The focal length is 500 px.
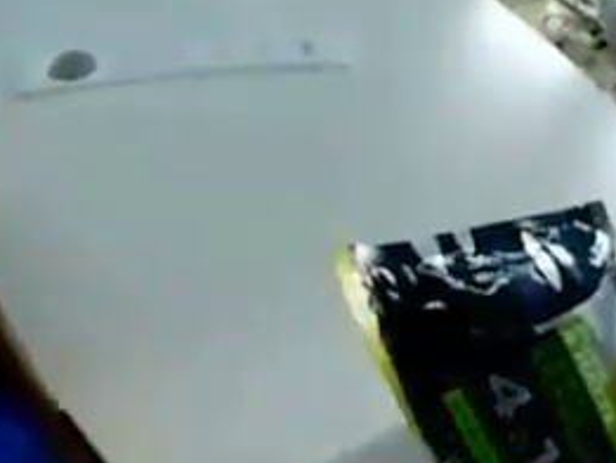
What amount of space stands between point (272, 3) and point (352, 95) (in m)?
0.178

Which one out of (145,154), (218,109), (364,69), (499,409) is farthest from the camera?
(364,69)

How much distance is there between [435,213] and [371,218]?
0.168 ft

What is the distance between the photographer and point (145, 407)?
8.14 inches

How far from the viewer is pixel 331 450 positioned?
0.212m

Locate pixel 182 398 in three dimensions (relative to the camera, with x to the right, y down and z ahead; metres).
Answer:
(-0.060, 0.073, 0.214)

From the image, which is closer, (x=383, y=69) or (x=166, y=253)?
(x=166, y=253)

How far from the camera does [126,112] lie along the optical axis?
0.331m

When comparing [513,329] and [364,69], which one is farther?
[364,69]

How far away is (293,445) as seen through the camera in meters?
0.210

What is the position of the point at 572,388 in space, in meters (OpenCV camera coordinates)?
(0.088, 0.054, 0.147)

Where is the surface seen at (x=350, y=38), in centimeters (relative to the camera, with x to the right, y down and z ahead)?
(3.5, -19.7, 49.0)

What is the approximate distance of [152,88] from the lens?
0.355 m

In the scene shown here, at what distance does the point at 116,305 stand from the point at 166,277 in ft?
0.103

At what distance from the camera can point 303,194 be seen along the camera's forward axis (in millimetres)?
319

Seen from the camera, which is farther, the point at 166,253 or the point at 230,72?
the point at 230,72

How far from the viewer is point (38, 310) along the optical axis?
22.2cm

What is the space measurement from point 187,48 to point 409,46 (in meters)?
0.246

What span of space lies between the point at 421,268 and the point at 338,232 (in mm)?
148

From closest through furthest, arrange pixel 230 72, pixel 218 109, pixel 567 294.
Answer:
pixel 567 294, pixel 218 109, pixel 230 72

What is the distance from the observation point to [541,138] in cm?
46.2

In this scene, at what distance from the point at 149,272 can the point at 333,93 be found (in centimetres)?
23.0

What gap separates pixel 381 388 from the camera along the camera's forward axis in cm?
23.9
